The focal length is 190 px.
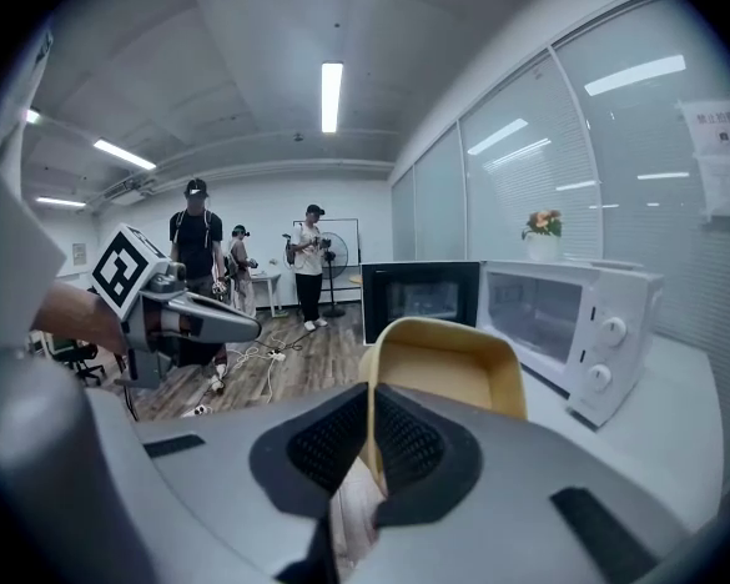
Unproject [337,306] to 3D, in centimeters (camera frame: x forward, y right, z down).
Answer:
(346.7, -51.1, 26.7)

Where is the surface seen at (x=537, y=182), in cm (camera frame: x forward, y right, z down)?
(77.7, 103.1, -66.2)

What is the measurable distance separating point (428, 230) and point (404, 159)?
139.9cm

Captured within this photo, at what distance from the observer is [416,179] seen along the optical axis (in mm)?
2331

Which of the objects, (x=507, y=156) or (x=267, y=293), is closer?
(x=507, y=156)

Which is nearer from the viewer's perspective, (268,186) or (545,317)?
(545,317)

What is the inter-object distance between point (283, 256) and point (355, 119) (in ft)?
8.635

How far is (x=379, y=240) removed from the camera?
135.48 inches

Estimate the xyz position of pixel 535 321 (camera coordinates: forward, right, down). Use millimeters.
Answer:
(346, 404, 71)

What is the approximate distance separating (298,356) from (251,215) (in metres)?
2.827

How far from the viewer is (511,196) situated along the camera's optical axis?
993 mm

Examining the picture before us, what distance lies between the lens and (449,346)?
0.510ft

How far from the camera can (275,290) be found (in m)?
3.356

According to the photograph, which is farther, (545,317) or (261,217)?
(261,217)

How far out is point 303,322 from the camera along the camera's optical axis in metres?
2.869

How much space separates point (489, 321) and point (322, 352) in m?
1.760

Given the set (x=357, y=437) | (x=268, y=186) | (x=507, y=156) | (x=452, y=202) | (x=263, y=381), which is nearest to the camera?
(x=357, y=437)

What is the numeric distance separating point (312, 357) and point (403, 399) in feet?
6.379

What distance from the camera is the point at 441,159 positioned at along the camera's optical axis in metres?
1.716

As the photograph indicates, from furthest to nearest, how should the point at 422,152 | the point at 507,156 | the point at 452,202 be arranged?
the point at 422,152, the point at 452,202, the point at 507,156

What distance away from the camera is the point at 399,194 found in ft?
9.683

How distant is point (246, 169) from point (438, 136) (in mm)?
3113

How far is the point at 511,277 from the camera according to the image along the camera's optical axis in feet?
1.345
